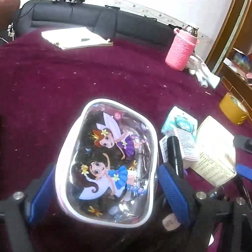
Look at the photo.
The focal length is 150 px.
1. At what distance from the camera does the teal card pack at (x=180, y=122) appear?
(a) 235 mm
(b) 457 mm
(a) 235 mm
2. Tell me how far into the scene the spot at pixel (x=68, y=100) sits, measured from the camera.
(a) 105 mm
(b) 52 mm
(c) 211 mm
(c) 211 mm
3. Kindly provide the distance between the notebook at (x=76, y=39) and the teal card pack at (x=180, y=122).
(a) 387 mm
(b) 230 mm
(a) 387 mm
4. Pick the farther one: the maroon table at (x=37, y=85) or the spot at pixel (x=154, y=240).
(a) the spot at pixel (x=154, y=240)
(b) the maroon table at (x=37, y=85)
(b) the maroon table at (x=37, y=85)
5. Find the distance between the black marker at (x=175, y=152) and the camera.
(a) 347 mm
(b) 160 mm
(b) 160 mm
